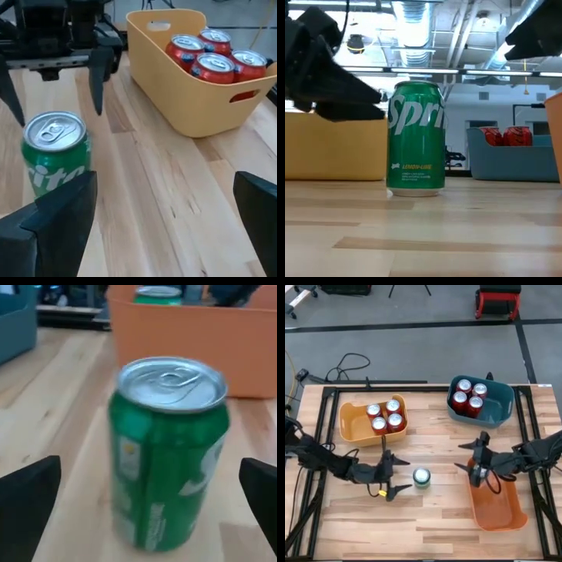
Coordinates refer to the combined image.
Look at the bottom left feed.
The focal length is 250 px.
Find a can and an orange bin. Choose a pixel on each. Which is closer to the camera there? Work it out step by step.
Can: pixel (169, 451), depth ~ 12.0 cm
Orange bin: pixel (228, 338), depth ~ 29.7 cm
Comparison: 12.0 < 29.7
Answer: can
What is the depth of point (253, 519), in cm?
20.2
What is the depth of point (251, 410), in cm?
32.7
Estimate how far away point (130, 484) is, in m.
0.142
